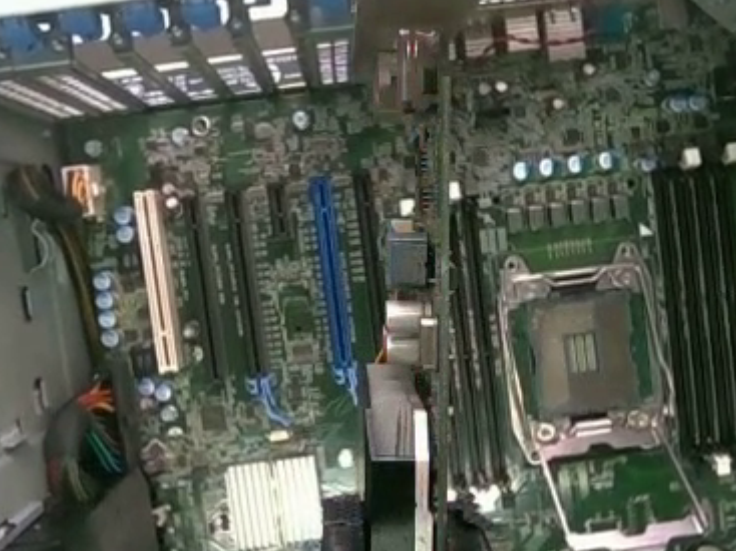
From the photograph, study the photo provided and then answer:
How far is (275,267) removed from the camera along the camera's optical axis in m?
0.383

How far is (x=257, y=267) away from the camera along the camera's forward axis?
0.383 metres

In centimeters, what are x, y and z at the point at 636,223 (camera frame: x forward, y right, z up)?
(38.6, 13.1, 2.6)

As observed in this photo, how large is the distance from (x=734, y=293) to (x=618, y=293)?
2.28 inches

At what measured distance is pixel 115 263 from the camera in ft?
1.245

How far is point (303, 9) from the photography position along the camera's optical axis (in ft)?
0.878

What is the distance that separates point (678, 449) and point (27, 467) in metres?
0.299

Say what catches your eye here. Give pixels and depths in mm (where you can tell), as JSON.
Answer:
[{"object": "motherboard", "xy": [608, 187], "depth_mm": 384}, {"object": "gpu", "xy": [400, 467]}]

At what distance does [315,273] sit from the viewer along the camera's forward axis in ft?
1.258

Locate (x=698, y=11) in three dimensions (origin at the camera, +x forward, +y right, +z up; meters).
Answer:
(0.363, 0.153, 0.122)

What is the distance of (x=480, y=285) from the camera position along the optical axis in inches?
15.14

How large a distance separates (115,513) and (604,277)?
247mm

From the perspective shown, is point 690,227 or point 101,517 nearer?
point 101,517

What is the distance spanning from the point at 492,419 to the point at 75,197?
0.220 m

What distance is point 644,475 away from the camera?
391 mm

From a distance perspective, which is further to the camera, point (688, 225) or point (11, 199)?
point (688, 225)

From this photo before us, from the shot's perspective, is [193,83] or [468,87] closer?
[193,83]

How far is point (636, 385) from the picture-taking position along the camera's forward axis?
38.7 centimetres
